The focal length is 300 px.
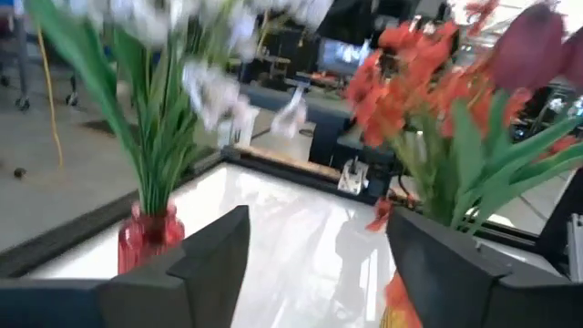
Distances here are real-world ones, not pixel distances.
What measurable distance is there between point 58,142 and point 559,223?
10.635 feet

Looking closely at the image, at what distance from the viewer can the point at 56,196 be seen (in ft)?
5.997

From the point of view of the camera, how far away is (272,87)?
1.060 m

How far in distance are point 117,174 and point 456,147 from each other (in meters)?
2.512

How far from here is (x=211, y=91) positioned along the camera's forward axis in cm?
16.1

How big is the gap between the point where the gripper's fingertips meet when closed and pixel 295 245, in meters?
0.366

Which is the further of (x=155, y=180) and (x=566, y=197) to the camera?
(x=566, y=197)

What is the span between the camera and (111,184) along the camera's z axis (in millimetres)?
2104

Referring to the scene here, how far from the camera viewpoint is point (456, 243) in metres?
0.074

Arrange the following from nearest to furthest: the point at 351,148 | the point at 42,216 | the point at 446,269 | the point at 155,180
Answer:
the point at 446,269 < the point at 155,180 < the point at 351,148 < the point at 42,216

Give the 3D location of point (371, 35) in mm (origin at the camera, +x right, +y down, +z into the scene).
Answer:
(86, -147, 327)

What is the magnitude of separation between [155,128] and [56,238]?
26.9 centimetres

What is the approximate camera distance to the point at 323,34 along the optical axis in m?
0.318

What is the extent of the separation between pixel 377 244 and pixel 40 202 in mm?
2065

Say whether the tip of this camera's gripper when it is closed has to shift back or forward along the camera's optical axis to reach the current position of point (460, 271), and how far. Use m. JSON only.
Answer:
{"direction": "back", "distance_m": 0.043}

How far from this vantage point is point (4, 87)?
3440 mm

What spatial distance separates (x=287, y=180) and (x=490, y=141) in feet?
1.674

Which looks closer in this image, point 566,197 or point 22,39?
point 566,197

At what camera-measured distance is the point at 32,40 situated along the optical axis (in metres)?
3.141

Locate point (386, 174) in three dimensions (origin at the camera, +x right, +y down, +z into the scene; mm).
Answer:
(201, 17, 640)

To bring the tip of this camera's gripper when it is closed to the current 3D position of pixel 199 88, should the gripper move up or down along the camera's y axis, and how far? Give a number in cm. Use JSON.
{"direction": "up", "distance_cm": 6.1}

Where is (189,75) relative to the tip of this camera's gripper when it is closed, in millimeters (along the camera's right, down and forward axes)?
(-66, -68, 48)

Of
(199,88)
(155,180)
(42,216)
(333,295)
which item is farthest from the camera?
(42,216)

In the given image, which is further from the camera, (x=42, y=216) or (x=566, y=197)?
(x=42, y=216)

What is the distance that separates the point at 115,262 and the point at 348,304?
0.290m

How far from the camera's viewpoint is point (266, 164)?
2.380ft

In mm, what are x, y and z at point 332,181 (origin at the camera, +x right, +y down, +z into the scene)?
(91, 35, 693)
